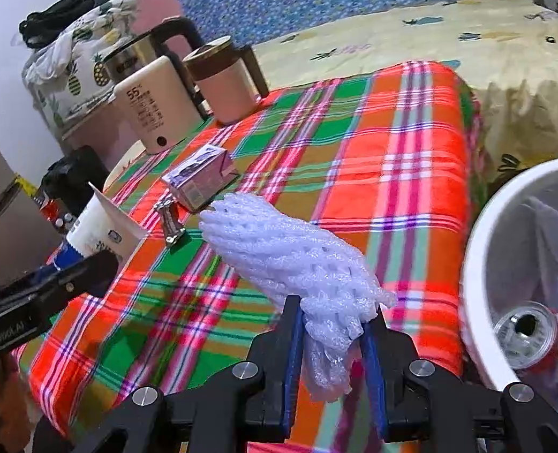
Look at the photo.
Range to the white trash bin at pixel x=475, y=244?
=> 17.6 cm.
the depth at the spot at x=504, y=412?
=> 5.4 cm.
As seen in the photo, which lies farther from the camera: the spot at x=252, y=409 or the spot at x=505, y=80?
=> The spot at x=505, y=80.
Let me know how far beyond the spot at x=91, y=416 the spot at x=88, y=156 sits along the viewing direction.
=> 95.2 cm.
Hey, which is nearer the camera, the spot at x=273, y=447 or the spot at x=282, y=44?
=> The spot at x=273, y=447.
